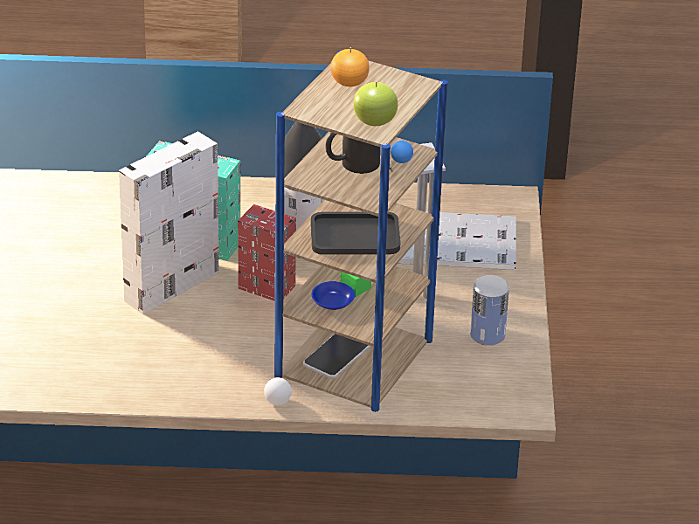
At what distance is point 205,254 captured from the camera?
445.6 cm

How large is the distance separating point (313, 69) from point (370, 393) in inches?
29.37

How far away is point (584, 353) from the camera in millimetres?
5623

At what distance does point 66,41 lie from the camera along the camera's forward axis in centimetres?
671.8

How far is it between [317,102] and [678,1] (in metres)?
3.246

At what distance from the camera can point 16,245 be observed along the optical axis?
4.568 meters

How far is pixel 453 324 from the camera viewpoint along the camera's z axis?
4401 mm

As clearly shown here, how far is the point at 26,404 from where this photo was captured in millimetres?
4184

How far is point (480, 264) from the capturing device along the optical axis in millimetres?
4542

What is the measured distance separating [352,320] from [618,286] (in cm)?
180.6

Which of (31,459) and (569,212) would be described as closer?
(31,459)

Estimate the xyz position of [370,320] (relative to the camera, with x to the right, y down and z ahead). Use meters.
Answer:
(0.038, 0.104, 4.167)

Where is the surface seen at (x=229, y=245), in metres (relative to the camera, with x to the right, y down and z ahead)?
(-0.234, -0.031, 4.533)

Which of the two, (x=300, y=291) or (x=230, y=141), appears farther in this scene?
(x=230, y=141)

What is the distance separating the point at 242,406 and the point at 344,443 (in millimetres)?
1036

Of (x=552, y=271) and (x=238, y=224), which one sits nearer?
(x=238, y=224)

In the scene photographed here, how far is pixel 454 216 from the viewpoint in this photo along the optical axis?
4.662 meters
